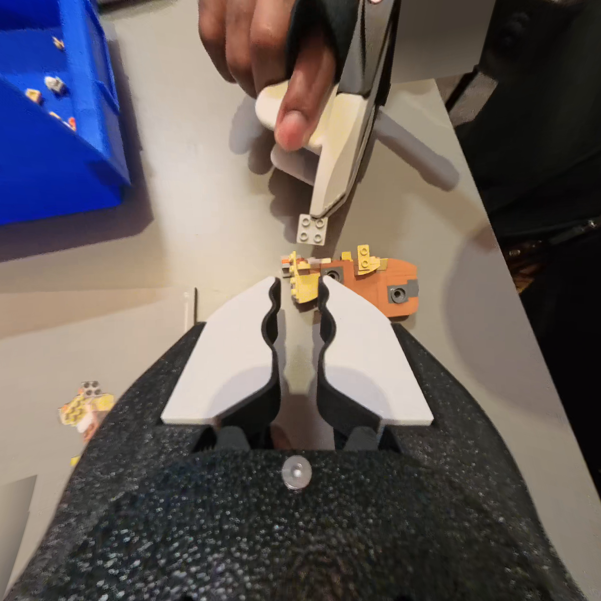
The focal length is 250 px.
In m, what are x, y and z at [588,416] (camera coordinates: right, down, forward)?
(0.226, 0.091, 0.198)

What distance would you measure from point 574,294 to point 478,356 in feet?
0.35

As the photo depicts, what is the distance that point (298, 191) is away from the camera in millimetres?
216

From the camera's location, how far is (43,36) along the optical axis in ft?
0.71

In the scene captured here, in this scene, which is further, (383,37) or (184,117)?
(184,117)

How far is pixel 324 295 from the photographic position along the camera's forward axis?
0.374ft

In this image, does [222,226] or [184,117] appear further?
[184,117]

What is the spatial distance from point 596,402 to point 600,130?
0.21 m

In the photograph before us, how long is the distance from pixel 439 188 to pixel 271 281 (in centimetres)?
20.7

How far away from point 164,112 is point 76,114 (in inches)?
3.40

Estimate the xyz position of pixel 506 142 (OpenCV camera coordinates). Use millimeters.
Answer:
(210, -161, 257)

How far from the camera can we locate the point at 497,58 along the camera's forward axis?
15.1cm

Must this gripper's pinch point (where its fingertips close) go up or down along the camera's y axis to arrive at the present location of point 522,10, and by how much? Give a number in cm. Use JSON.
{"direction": "up", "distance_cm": 13.9}

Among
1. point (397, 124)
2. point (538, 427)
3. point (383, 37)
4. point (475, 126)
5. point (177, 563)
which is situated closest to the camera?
point (177, 563)

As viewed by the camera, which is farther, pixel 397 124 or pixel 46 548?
pixel 397 124

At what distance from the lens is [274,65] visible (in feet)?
0.41

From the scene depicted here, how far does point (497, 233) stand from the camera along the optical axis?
278 mm

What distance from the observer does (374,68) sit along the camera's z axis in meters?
0.11

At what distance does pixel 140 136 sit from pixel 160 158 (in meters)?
0.03

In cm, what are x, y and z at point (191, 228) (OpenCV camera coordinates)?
(-8.5, -5.6, 19.6)

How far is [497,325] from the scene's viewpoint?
8.18 inches

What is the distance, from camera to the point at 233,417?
6.4 cm

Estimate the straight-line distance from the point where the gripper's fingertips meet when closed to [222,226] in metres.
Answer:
0.10

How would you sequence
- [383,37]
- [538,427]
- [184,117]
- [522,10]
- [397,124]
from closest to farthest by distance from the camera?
[383,37] < [522,10] < [538,427] < [184,117] < [397,124]

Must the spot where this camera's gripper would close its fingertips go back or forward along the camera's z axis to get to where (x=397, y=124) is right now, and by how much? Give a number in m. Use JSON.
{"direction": "forward", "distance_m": 0.105}

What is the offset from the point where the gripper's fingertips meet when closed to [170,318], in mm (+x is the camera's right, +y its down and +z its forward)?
(-89, 23, 32)

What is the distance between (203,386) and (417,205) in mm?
233
